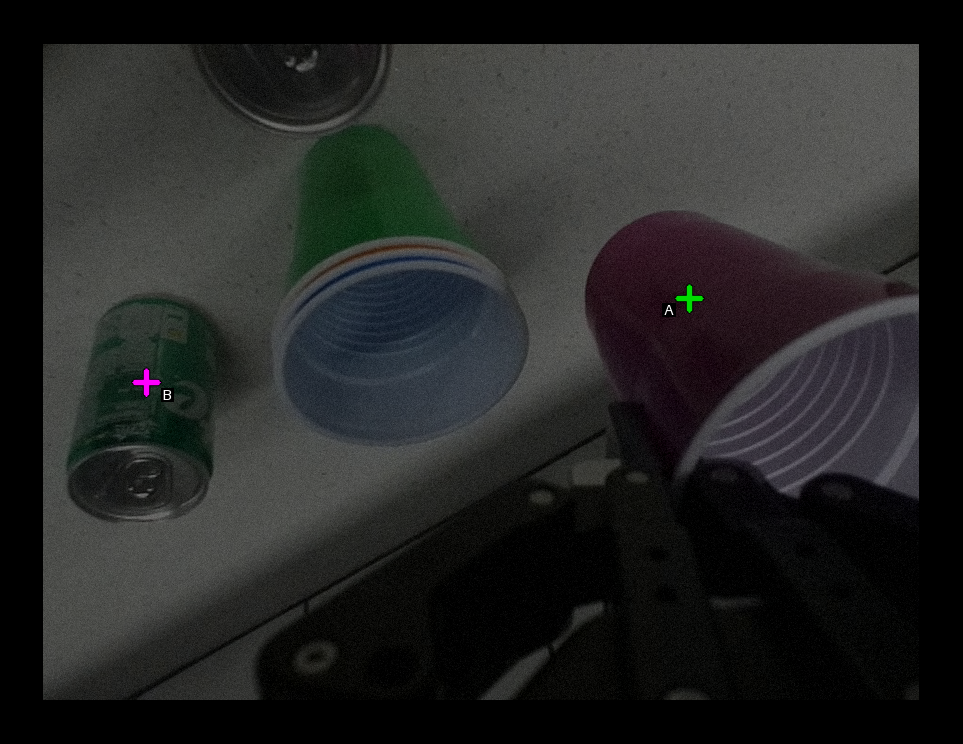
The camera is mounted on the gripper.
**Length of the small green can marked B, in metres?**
Around 0.112 m.

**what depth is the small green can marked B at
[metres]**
Around 0.305 m.

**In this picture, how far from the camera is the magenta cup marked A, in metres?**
Around 0.157 m.

